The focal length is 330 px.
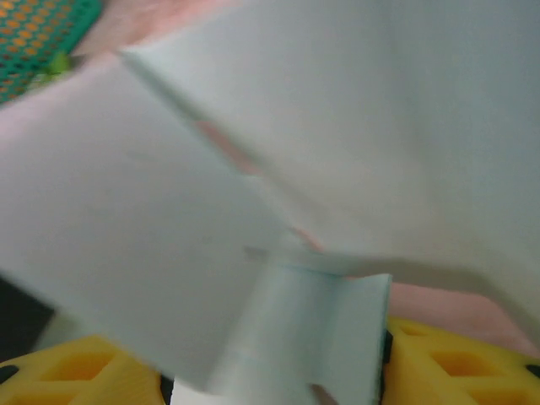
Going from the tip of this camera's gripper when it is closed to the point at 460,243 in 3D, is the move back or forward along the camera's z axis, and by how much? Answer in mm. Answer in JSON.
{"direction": "forward", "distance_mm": 35}

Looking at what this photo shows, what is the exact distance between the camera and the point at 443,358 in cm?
7.0

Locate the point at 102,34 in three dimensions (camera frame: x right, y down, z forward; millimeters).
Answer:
(-196, -201, 383)

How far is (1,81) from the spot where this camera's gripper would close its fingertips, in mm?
424

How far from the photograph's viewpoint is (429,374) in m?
0.06

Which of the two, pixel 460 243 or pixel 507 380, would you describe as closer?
pixel 507 380

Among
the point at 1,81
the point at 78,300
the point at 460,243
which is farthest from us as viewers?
the point at 1,81

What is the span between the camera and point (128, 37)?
34.7 cm

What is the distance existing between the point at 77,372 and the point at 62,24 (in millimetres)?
440

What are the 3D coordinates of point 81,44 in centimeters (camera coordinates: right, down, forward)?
(-23.0, -19.7, 39.9)

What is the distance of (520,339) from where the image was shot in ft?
0.36

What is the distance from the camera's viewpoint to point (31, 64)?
0.37 metres

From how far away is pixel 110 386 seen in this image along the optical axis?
0.06 metres

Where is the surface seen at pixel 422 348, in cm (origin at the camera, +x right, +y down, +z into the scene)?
(3.2, 3.0, 7.0)

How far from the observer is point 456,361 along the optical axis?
2.78 inches

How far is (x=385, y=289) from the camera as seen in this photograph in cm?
8.6

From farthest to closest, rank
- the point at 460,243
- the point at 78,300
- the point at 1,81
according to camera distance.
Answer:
the point at 1,81, the point at 460,243, the point at 78,300

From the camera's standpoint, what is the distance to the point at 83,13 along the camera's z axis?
39.5 cm

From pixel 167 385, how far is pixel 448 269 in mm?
106

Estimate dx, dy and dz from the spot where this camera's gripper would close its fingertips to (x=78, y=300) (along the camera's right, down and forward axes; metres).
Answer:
(-0.029, -0.021, -0.045)

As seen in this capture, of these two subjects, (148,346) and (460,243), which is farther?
(460,243)

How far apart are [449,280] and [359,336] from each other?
0.201 feet

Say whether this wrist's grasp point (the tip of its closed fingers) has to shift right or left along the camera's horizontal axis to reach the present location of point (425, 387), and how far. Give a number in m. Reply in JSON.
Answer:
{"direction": "right", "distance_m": 0.027}

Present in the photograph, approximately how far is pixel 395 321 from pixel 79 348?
0.07 meters

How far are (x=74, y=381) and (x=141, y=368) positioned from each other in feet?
0.04

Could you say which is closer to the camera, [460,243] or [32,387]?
[32,387]

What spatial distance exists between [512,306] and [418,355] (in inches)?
2.81
